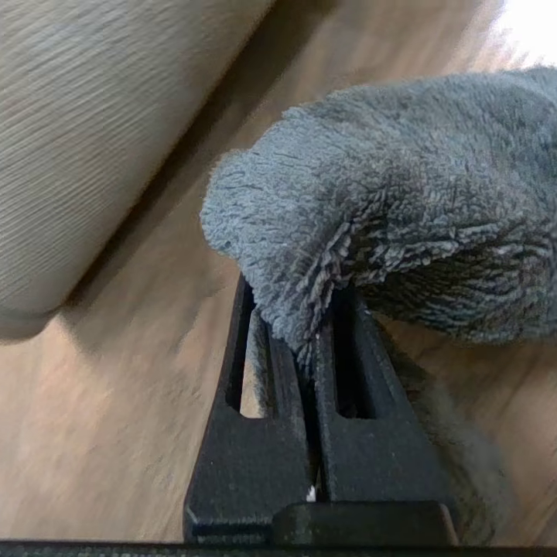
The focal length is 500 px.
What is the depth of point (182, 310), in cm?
29.3
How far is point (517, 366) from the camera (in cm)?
20.2
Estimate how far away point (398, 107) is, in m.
0.125
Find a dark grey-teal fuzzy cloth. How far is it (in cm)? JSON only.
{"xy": [442, 192], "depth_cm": 10.9}
